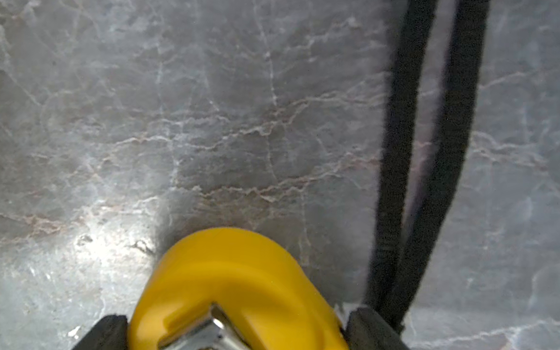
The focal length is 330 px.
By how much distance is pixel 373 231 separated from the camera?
104mm

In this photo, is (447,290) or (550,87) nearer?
(550,87)

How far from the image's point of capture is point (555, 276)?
109mm

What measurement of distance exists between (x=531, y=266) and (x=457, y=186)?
0.033m

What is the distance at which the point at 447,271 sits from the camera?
108 mm

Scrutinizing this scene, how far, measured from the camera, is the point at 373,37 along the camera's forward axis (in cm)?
8.6

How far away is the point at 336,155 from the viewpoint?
0.096 metres

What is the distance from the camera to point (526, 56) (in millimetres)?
88

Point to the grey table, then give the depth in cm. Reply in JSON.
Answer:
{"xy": [181, 74], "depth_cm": 8.8}

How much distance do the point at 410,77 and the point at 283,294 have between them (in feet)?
0.201

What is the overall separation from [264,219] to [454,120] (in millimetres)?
58

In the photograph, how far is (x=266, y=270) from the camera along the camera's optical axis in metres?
0.086

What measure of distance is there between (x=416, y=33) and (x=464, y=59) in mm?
13

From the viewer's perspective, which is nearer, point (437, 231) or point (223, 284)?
point (223, 284)

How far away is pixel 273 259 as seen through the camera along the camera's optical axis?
90 mm

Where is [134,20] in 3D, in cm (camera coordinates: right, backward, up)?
(-4.0, -8.3, 4.0)

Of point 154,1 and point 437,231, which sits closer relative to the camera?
point 154,1

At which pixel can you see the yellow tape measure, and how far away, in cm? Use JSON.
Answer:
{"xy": [231, 340], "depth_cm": 8.1}

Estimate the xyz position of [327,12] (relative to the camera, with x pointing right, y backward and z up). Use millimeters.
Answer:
(12, -83, 39)
